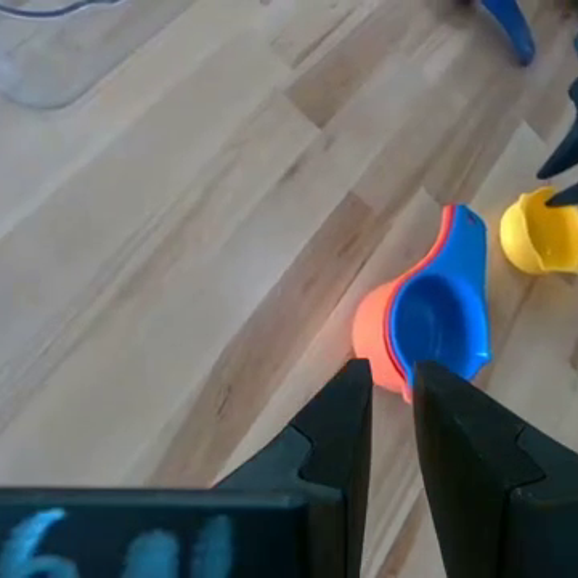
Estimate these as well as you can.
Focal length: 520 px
Q1. What distance along the pointing axis separates the jaws from the yellow cup at column 548, row 241 in m? Return JSON.
A1. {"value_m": 0.347}

Q2. Which way to the yellow cup at column 548, row 241 from the tool tip, left or right? Return JSON.
A2. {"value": "right"}

